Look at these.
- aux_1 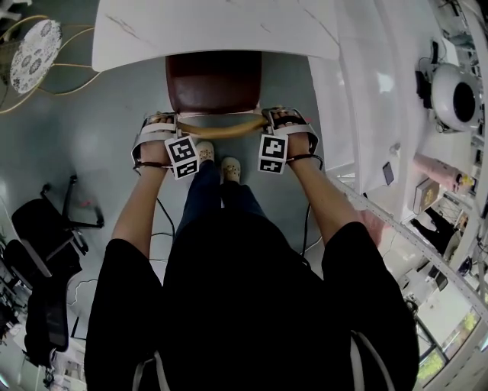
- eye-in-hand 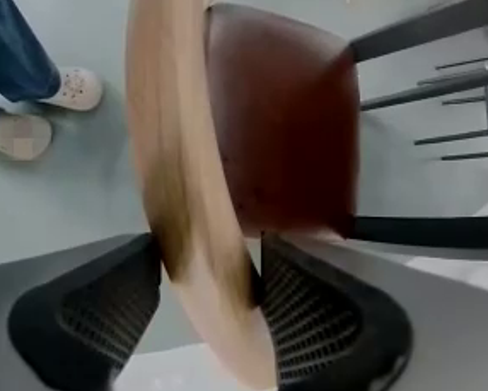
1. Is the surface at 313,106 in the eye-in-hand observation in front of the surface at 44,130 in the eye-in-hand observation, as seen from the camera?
yes
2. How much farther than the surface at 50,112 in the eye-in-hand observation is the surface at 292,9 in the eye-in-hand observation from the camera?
241 millimetres.
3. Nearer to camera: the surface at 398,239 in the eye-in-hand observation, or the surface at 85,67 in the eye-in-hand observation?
Going with the surface at 398,239 in the eye-in-hand observation.
